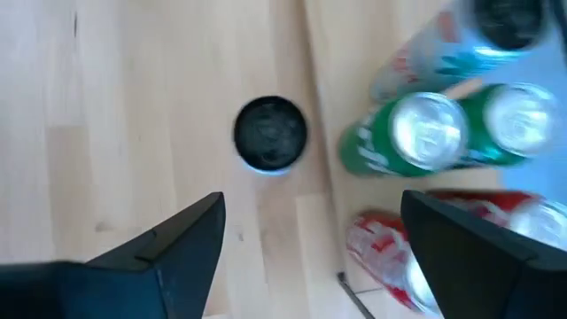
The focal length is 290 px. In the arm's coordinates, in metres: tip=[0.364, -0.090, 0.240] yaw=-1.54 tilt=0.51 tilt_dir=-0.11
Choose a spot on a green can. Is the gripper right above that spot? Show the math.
Green can: at (510, 110)
Going straight down, the gripper lands at: (276, 203)
Gap right in the image ≈ 0.160 m
Gap up in the image ≈ 0.067 m
Image right, in the arm's axes = (cos(yaw), sin(yaw)) = (cos(-1.54), sin(-1.54)) = (0.031, -1.000)
Image up, in the arm's axes = (-sin(yaw), cos(yaw)) = (1.000, 0.031)
Move = gap right * image right + gap up * image up = 0.160 * (0.031, -1.000) + 0.067 * (1.000, 0.031) = (0.072, -0.158) m
Goal = tip + move = (0.364, -0.090) + (0.072, -0.158) = (0.436, -0.248) m
Length of the move = sqrt(0.072^2 + (-0.158)^2) = 0.174 m
Lined up (within 0.02 m)? 0.174 >= 0.02, so no
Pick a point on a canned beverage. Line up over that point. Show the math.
Canned beverage: at (378, 248)
Going straight down, the gripper lands at: (276, 203)
Gap right in the image ≈ 0.073 m
Gap up in the image ≈ -0.034 m
Image right, in the arm's axes = (cos(yaw), sin(yaw)) = (cos(-1.54), sin(-1.54)) = (0.031, -1.000)
Image up, in the arm's axes = (-sin(yaw), cos(yaw)) = (1.000, 0.031)
Move = gap right * image right + gap up * image up = 0.073 * (0.031, -1.000) + (-0.034) * (1.000, 0.031) = (-0.032, -0.074) m
Goal = tip + move = (0.364, -0.090) + (-0.032, -0.074) = (0.332, -0.164) m
Length of the move = sqrt((-0.032)^2 + (-0.074)^2) = 0.081 m
Lined up already (within 0.02 m)? 0.081 >= 0.02, so no
